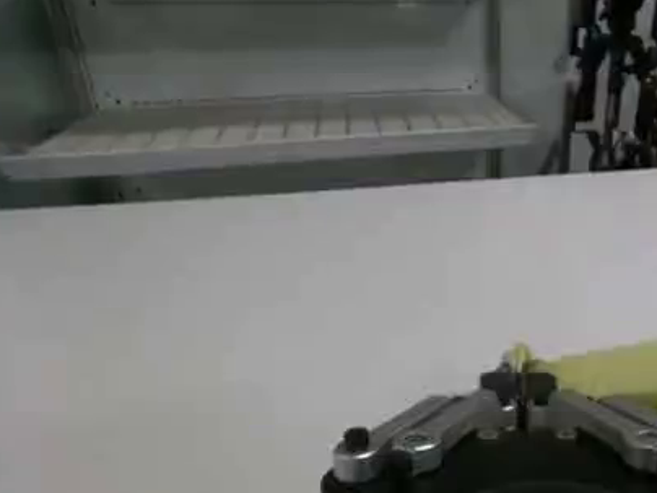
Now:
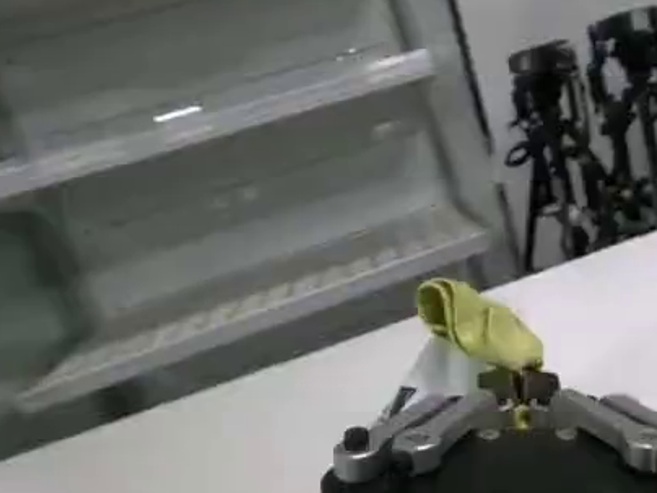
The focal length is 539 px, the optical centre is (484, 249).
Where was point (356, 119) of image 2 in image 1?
out of view
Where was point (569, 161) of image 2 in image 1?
[631, 80]
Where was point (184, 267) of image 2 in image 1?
[194, 76]
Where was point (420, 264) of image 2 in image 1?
[458, 139]
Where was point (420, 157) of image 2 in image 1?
[470, 31]
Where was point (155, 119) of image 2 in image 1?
out of view
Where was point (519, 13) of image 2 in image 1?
out of view
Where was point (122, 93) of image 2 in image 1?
out of view
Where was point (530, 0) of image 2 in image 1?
out of view
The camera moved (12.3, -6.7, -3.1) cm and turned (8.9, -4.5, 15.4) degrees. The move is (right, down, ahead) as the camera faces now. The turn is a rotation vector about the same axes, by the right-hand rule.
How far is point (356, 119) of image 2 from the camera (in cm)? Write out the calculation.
Match in image 1: out of view, so can't triangulate
Estimated depth ≈ 132.5 cm
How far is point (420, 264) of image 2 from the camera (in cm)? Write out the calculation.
Match in image 1: (458, 139)
Lens distortion: small
With the camera's turn undone = (458, 139) rotated by (-8.9, 4.5, -15.4) degrees = (483, 228)
Parallax in x = 483 - 420 = 63 px
Pixels from centre = 483 - 484 = -1 px
Depth = (focal length · move right - pixels from centre · move ahead) / parallax = (539 · 12.3 - (-1) · (-3.1)) / 63 = (6629.7 - 3.1) / 63 = 6626.6 / 63 = 105.2 cm
